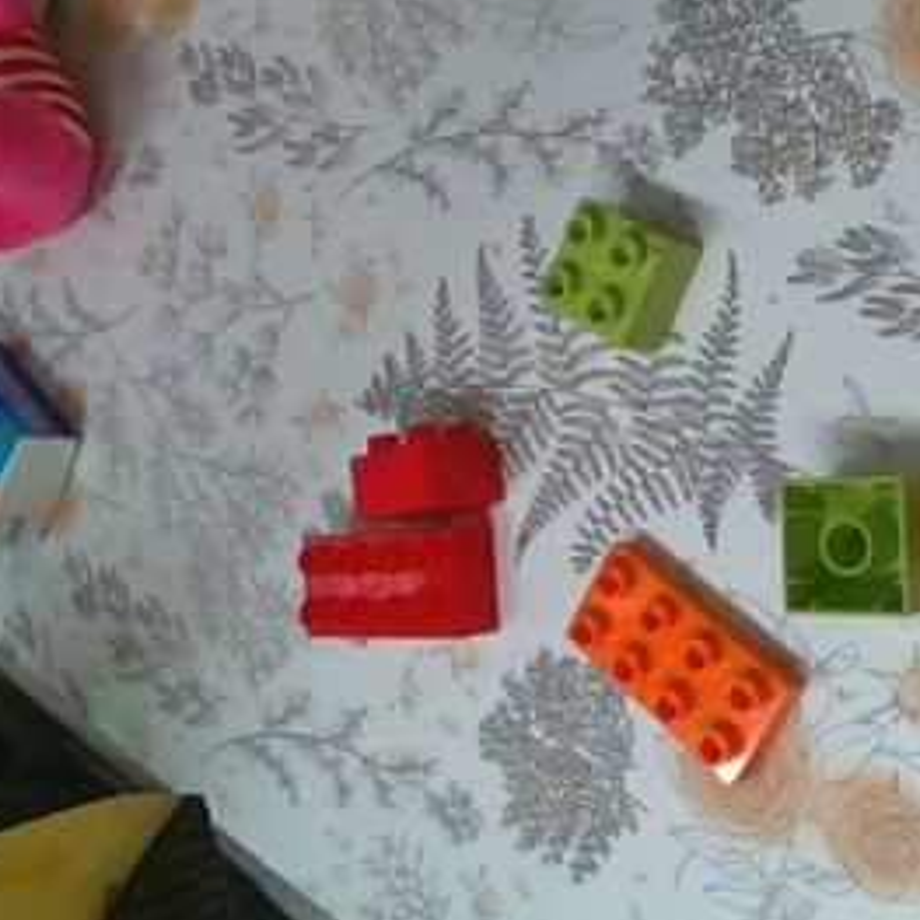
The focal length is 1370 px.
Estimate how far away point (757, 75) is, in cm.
36.4
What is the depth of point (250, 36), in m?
0.492
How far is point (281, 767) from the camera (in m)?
0.455
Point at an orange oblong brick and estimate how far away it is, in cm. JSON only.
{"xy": [683, 655], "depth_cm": 34.9}
